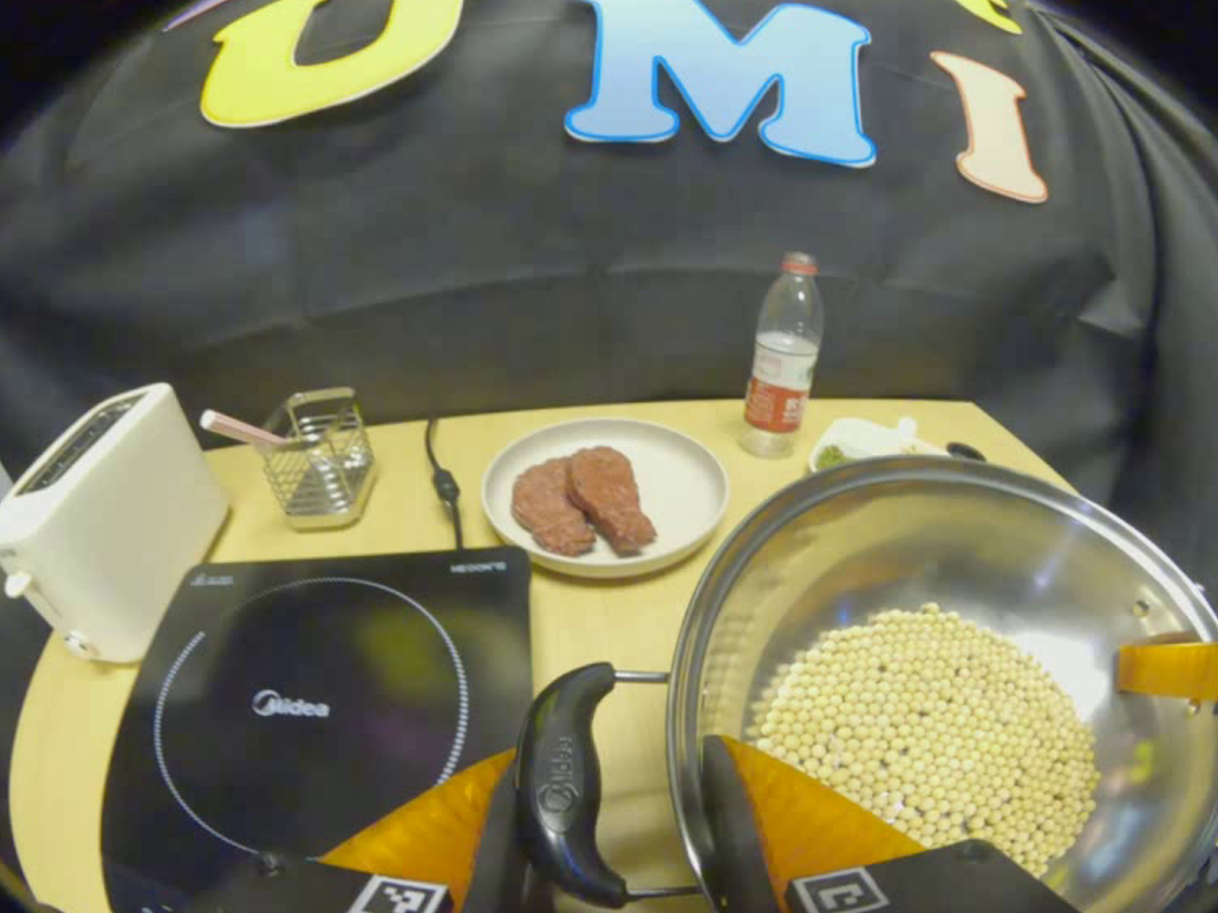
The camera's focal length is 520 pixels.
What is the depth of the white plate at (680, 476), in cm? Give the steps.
Real size ≈ 20.7 cm
Edge pixels: (483, 497), (726, 497)
Apparent size = 726 - 483 = 243 px
Distance = focal length · real size / apparent size = 520 · 20.7 / 243 = 44.3 cm
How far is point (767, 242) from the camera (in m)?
0.467
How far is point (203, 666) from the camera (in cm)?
24.0
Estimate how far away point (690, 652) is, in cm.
15.1
